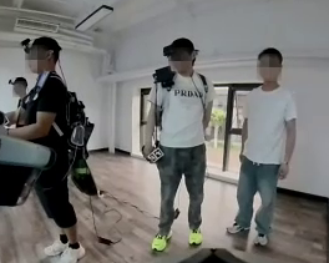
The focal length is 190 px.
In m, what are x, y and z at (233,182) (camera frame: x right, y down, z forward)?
(1.190, 0.896, 3.053)

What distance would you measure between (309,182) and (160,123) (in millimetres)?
2398

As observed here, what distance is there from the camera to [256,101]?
1412mm

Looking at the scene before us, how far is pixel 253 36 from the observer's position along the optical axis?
8.415ft

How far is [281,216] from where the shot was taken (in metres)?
1.843

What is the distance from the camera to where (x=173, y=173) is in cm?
143.1

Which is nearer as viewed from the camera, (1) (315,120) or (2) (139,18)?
(1) (315,120)

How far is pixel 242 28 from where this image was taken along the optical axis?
2691 mm

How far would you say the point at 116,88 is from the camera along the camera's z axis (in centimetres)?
537.4

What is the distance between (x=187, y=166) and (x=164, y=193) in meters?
0.304

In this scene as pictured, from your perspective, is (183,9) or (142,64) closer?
(183,9)

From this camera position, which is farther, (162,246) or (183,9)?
(183,9)

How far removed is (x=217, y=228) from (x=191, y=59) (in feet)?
5.433

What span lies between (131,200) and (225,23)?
3160 mm

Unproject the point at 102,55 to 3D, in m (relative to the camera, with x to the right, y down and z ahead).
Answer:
(-1.731, -2.069, 5.187)

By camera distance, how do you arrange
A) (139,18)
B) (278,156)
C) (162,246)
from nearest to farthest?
(278,156) < (162,246) < (139,18)

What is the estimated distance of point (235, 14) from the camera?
2743mm

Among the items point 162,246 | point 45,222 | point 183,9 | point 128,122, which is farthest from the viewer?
point 128,122

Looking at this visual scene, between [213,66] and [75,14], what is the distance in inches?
134.86

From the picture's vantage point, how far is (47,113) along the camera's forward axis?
3.634 ft

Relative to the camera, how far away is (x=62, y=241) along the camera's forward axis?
1.502 metres

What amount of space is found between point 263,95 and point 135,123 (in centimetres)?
395.1

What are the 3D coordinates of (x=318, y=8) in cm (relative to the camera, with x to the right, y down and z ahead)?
(193.9, -179.5, 180.5)
